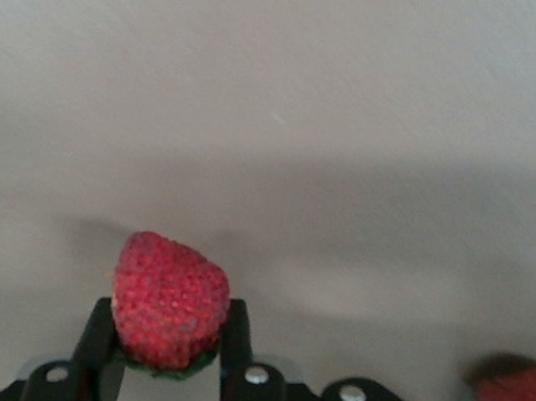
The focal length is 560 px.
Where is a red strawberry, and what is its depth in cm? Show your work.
Position in the image: (170, 301)
Endpoints: (146, 365), (186, 247)
Size in pixels = sqrt((186 - 146)^2 + (365 - 247)^2) = 125 px
Actual size ≈ 3.1 cm
Distance from the camera = focal length * actual size / size in pixels = 560 * 3.1 / 125 = 13.9 cm
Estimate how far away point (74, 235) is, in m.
0.170
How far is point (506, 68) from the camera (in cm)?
16.4
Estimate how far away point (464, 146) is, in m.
0.167
